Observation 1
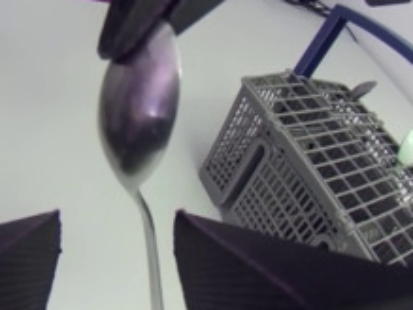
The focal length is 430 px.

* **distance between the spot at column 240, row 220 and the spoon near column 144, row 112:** 31 cm
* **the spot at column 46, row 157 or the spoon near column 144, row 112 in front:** the spoon near column 144, row 112
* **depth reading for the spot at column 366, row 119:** 40 cm
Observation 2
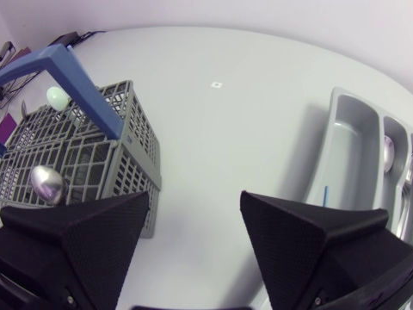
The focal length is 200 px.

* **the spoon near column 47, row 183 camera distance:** 11 cm
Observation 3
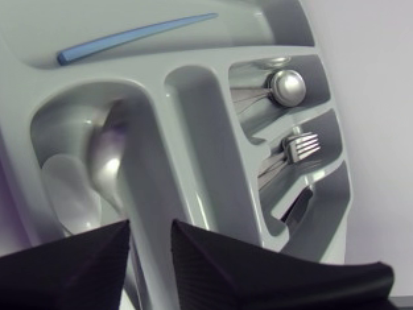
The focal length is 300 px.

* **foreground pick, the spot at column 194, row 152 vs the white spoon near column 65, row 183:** the white spoon near column 65, row 183
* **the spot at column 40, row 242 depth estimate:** 9 cm
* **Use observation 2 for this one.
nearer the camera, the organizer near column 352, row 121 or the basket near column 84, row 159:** the basket
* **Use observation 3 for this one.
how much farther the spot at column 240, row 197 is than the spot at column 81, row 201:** 6 cm
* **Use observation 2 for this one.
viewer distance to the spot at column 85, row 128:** 16 cm
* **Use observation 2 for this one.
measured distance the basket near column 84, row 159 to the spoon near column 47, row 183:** 4 cm
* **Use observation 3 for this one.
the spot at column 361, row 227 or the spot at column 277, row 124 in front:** the spot at column 277, row 124
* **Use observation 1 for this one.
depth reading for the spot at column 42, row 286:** 9 cm
